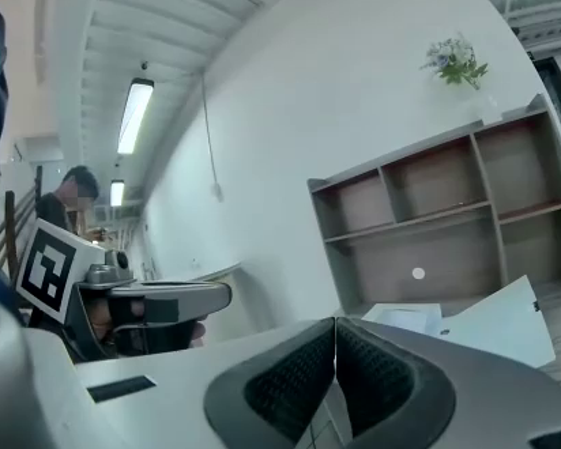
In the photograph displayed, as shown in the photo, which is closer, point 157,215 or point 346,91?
point 346,91

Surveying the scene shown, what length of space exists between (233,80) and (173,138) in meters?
1.450

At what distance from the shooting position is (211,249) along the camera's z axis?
1939mm

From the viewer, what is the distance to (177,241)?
8.936 ft

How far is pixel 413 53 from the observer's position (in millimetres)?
540

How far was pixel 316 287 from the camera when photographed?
3.530ft

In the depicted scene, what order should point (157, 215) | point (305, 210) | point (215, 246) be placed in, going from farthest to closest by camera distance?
point (157, 215)
point (215, 246)
point (305, 210)

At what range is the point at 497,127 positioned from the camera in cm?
33.7

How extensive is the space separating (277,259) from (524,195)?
1247mm

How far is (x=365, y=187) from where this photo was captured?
2.588 feet

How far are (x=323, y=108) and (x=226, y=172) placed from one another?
91.8cm

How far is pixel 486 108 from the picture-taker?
38.5 cm

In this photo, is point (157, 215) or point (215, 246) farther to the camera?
point (157, 215)

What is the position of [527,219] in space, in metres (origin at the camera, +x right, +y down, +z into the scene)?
(0.767, -0.012, 0.351)

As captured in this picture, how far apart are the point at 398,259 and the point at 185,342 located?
77.3 centimetres

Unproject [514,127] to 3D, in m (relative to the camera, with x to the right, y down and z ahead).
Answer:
(0.683, -0.310, 0.326)

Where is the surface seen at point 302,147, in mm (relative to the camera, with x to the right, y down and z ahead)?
(103, -391, 1006)

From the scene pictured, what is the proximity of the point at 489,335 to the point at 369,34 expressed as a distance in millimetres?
1194

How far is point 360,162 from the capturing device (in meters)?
0.791

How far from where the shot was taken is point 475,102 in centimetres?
42.2

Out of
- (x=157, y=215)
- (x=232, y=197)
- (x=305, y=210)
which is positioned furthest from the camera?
(x=157, y=215)

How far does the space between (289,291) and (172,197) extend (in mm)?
2165

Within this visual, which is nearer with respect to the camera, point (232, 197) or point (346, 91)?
point (346, 91)
